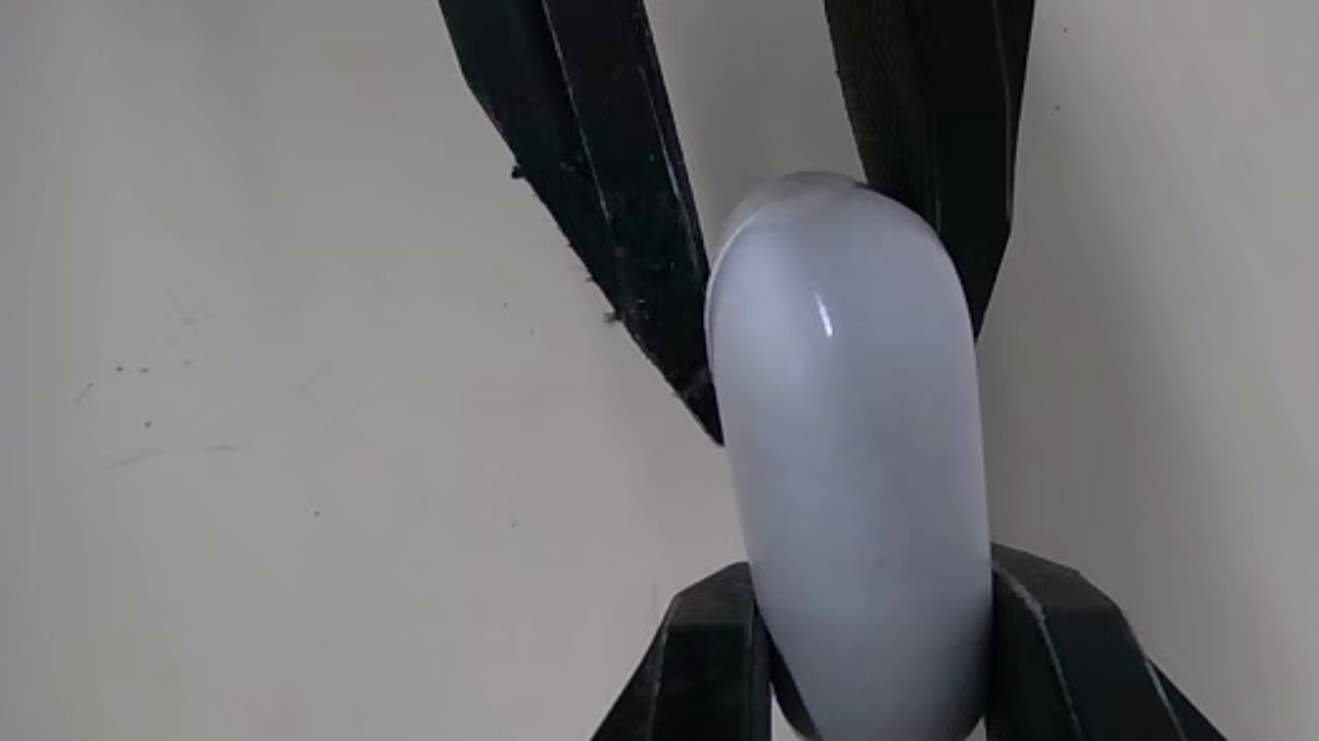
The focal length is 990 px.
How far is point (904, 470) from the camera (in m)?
0.07
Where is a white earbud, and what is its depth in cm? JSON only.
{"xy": [838, 318], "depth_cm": 7.3}
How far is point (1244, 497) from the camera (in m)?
0.18
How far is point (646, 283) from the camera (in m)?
0.09
